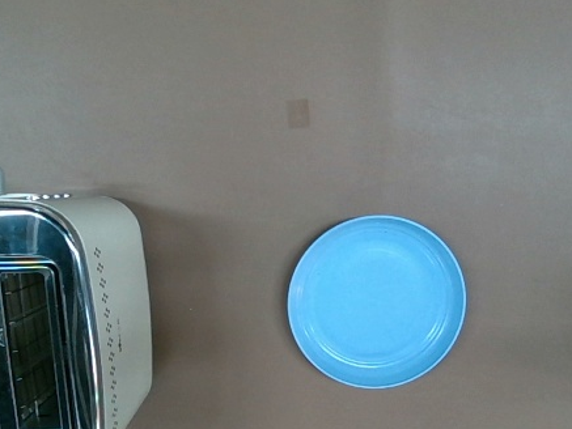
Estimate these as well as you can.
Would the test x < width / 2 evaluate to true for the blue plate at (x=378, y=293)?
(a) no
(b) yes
(a) no
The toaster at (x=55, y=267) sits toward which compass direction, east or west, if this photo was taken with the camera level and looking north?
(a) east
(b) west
(b) west
